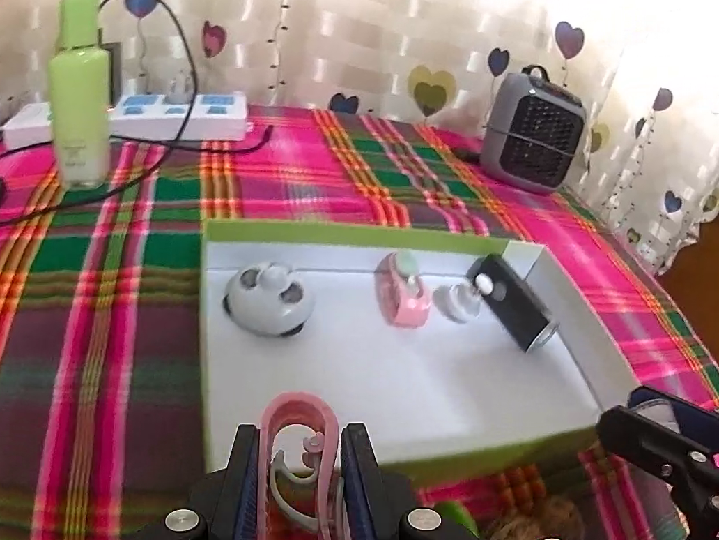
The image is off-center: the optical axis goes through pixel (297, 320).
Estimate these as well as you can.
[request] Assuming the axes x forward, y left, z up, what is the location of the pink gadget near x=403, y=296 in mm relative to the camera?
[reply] (228, -56, 17)
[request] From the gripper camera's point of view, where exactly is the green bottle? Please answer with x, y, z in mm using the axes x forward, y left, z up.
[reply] (225, 149, 178)
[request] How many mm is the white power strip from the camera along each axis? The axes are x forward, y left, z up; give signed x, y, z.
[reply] (348, 150, 198)
